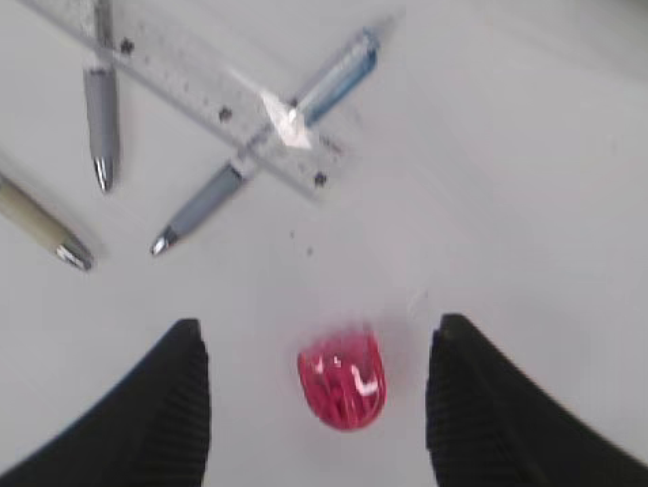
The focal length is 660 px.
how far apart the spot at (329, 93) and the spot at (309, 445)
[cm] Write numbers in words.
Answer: Seventeen centimetres
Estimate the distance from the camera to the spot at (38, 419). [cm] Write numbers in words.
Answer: Thirty-three centimetres
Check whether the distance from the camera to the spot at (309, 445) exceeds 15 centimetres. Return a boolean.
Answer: True
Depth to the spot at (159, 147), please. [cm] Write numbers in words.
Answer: Thirty centimetres
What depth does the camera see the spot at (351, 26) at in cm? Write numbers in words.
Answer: Twenty-eight centimetres
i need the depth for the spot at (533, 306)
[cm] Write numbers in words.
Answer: Thirty-one centimetres
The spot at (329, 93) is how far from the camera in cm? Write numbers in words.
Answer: Twenty-eight centimetres
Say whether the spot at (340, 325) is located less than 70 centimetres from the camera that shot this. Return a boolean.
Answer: True
